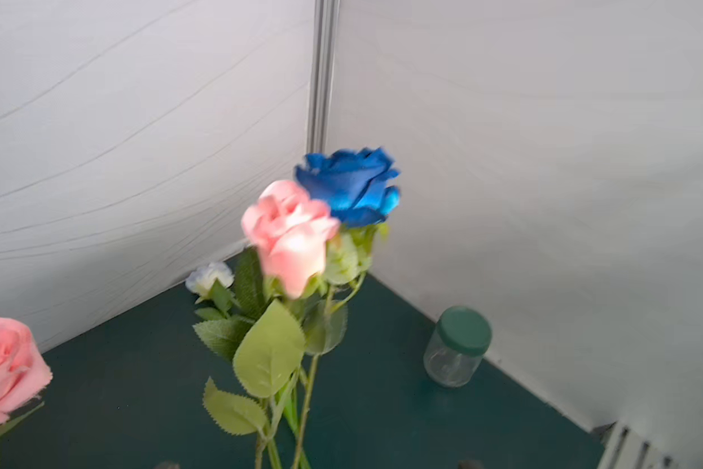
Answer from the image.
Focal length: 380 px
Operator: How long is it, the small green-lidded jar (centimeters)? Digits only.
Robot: 13.1
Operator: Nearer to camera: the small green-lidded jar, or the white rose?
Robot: small green-lidded jar
